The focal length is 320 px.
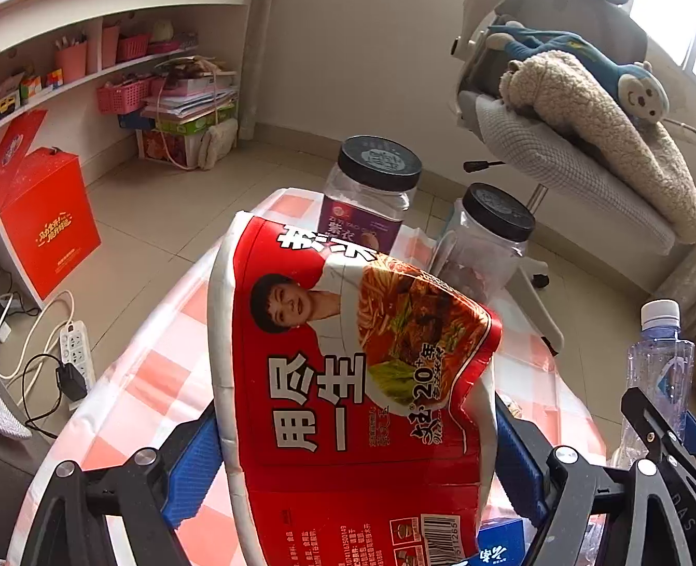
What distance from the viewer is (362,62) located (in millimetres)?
966

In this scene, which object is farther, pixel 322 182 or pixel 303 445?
pixel 322 182

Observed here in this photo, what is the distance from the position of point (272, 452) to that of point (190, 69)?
117.6 cm

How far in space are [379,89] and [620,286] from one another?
1.376 meters

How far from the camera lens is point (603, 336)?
87.9cm

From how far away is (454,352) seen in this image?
87 millimetres

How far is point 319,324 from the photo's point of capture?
0.086m

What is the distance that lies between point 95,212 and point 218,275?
1.115 meters

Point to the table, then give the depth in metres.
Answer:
(155, 377), 0.272 metres

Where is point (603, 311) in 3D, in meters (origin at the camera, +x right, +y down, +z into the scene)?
(1.030, 0.094, 0.985)

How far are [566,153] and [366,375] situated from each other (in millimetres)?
445

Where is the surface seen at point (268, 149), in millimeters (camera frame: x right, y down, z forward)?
(-337, -568, 1244)

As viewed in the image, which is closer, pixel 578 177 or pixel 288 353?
pixel 288 353

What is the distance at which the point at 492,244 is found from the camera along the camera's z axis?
32.9 centimetres

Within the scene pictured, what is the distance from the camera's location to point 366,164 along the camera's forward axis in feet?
1.008

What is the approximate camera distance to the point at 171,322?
12.67 inches

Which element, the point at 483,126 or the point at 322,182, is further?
the point at 322,182

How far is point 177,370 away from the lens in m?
0.286
